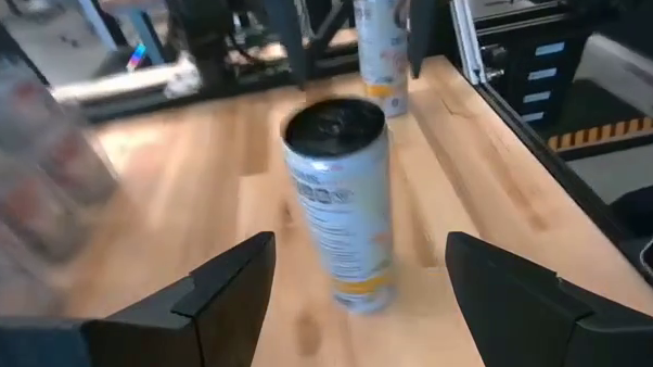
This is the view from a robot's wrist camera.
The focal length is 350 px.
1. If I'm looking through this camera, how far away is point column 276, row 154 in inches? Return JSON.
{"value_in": 16.9}
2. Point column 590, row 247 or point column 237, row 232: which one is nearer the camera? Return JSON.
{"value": "point column 590, row 247"}
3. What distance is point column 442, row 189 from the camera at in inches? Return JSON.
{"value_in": 13.5}
